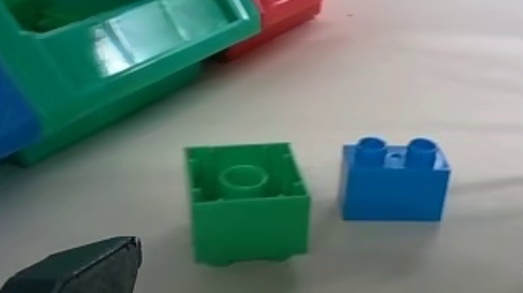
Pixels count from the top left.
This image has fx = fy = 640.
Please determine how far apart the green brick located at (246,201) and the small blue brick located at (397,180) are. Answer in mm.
Around 52 millimetres.

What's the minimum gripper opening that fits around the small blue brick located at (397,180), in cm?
Looks like 3.3 centimetres.

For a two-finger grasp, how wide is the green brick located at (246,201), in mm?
roughly 31 millimetres

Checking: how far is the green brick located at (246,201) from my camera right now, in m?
Its depth is about 0.164 metres.

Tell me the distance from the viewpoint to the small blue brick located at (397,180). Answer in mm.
It's about 193 millimetres away.

